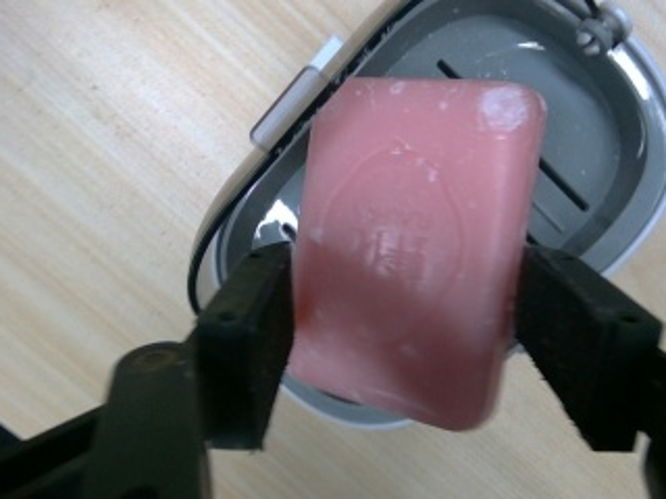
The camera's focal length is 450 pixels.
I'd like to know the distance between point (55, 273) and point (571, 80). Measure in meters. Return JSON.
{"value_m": 0.20}
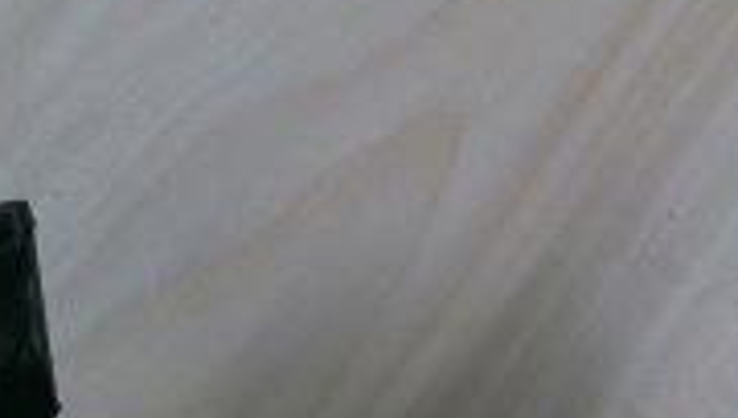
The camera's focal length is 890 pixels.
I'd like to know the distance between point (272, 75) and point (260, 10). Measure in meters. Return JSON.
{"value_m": 0.01}
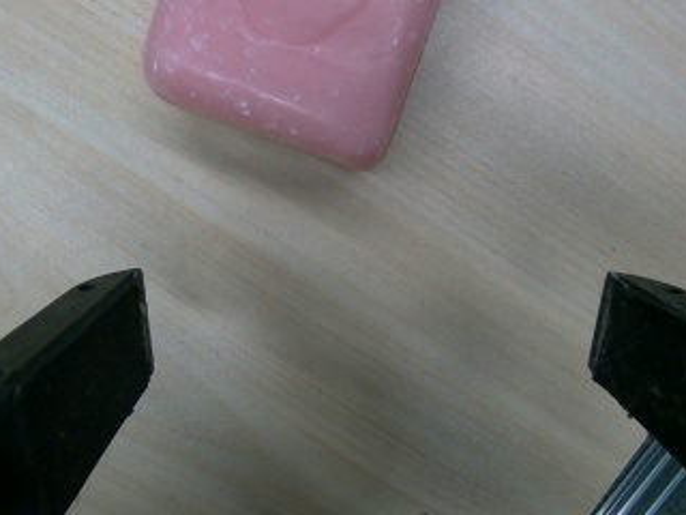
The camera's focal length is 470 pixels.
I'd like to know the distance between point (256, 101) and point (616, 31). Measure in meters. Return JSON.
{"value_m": 0.09}
